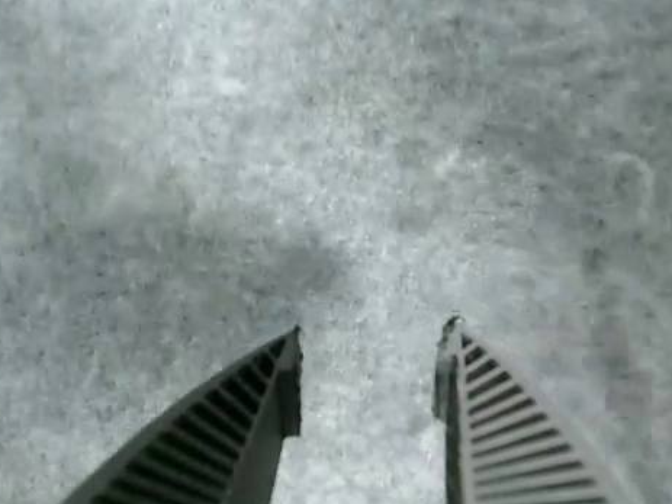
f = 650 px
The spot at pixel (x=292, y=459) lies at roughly 16.4 cm from the camera.
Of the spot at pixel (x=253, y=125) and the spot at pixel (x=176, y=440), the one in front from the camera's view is the spot at pixel (x=176, y=440).
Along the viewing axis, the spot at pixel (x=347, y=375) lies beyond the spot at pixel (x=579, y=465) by 7.8 cm.
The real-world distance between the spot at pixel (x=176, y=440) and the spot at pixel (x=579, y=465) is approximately 5.6 cm.
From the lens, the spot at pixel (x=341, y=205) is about 16.8 cm away.
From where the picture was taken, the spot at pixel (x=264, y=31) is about 17.5 cm away.
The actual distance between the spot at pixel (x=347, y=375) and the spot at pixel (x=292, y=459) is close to 2.5 cm.
